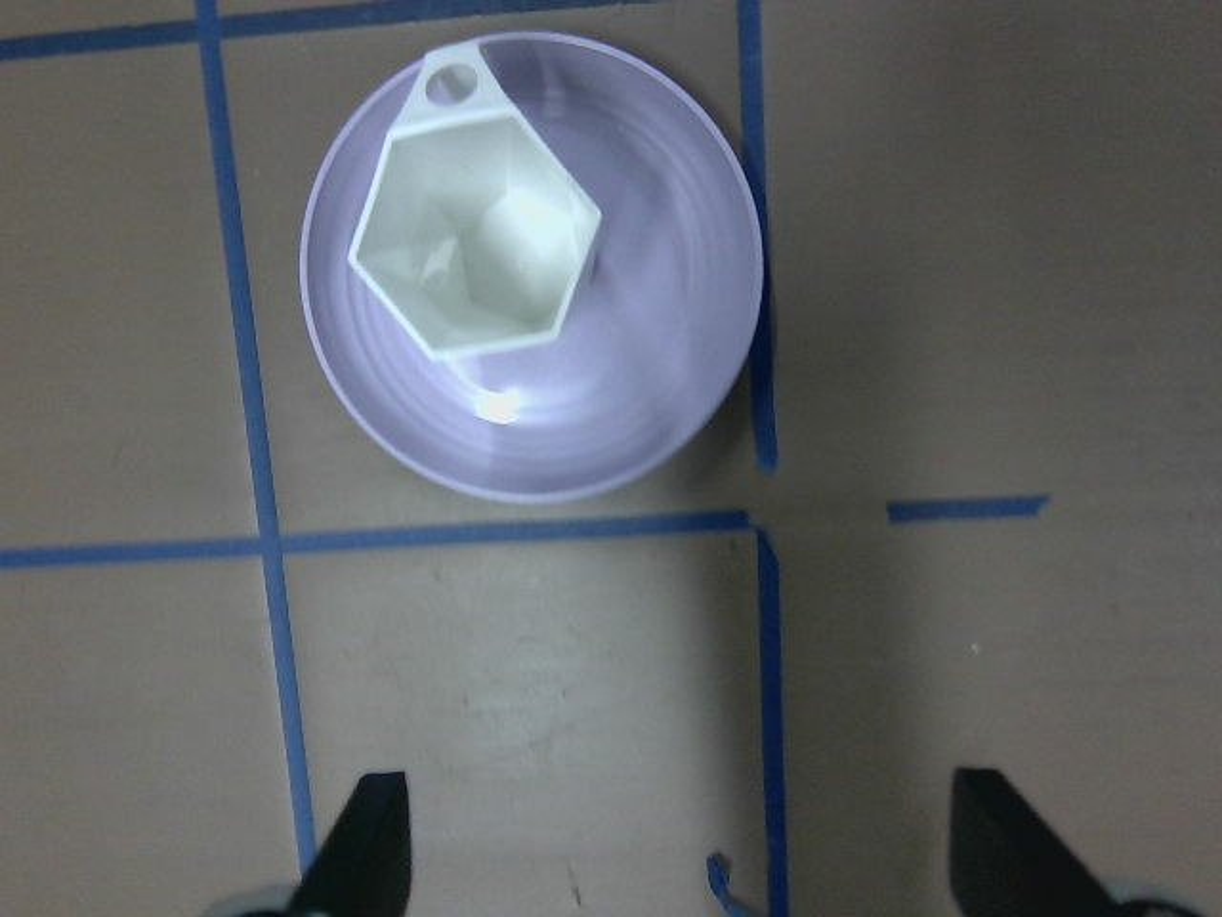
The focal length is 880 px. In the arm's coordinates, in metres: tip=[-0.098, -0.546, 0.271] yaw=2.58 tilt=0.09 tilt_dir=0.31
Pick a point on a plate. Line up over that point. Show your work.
Plate: at (640, 392)
Spot straight below the gripper: (673, 483)
Error right in the picture ≈ -0.016 m
Error up in the picture ≈ 0.046 m
Picture right, in the arm's axes = (cos(yaw), sin(yaw)) = (cos(2.58), sin(2.58)) = (-0.846, 0.533)
Picture up, in the arm's axes = (-sin(yaw), cos(yaw)) = (-0.533, -0.846)
Move = error right * picture right + error up * picture up = -0.016 * (-0.846, 0.533) + 0.046 * (-0.533, -0.846) = (-0.011, -0.047) m
Target = tip + move = (-0.098, -0.546) + (-0.011, -0.047) = (-0.109, -0.593) m
Distance to move = sqrt((-0.011)^2 + (-0.047)^2) = 0.048 m
Lined up to begin with (within 0.02 m)? 0.048 >= 0.02, so no
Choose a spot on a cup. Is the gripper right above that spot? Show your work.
Cup: at (478, 237)
Spot straight below the gripper: (673, 483)
Error right in the picture ≈ -0.091 m
Error up in the picture ≈ 0.118 m
Picture right, in the arm's axes = (cos(yaw), sin(yaw)) = (cos(2.58), sin(2.58)) = (-0.846, 0.533)
Picture up, in the arm's axes = (-sin(yaw), cos(yaw)) = (-0.533, -0.846)
Move = error right * picture right + error up * picture up = -0.091 * (-0.846, 0.533) + 0.118 * (-0.533, -0.846) = (0.014, -0.148) m
Target = tip + move = (-0.098, -0.546) + (0.014, -0.148) = (-0.084, -0.694) m
Distance to move = sqrt(0.014^2 + (-0.148)^2) = 0.149 m
Lined up (within 0.02 m)? 0.149 >= 0.02, so no
